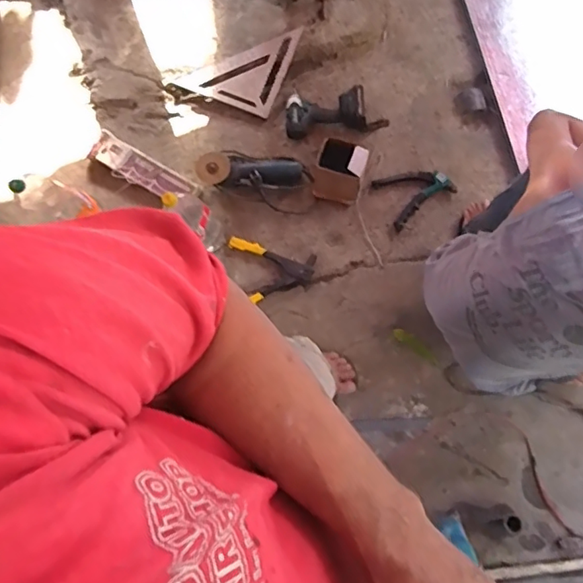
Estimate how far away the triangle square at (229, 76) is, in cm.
158.2
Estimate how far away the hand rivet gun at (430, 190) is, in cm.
149.9
